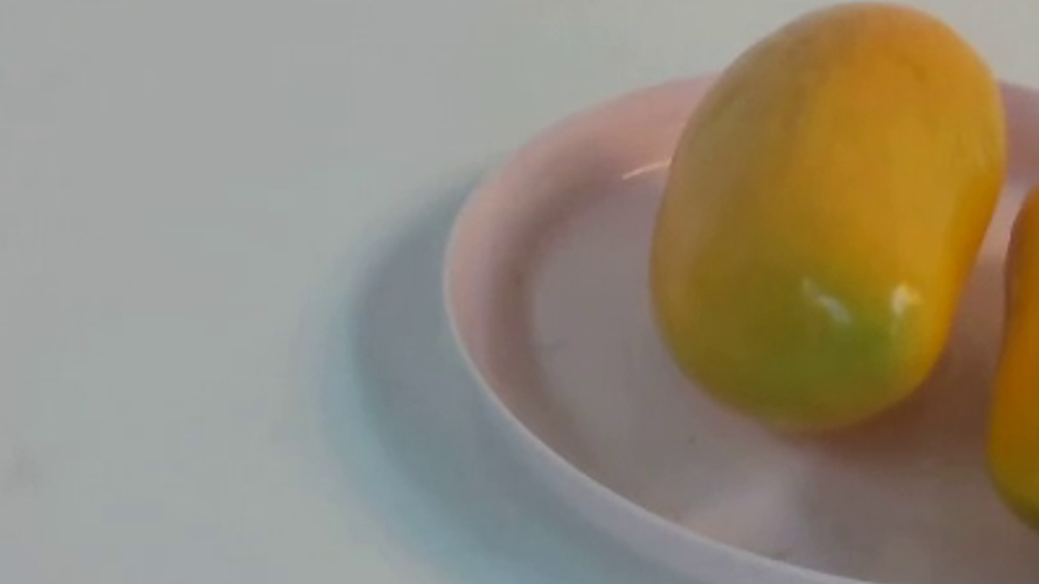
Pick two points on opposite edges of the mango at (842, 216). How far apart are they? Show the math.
Actual span ≈ 6.2 cm
Opposite edges: (675, 156), (971, 263)
Span in the image = √((971 − 675)² + (263 − 156)²) = 315 px
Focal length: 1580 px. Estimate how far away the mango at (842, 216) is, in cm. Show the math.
Depth = focal length × actual span ÷ span in the image = 1580 × 6.2 ÷ 315 = 31.1 cm
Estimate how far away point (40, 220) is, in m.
0.399
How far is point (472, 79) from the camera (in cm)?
45.1
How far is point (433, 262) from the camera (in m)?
0.383
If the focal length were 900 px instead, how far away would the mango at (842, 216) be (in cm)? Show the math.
Depth = focal length × actual span ÷ span in the image = 900 × 6.2 ÷ 315 = 17.7 cm
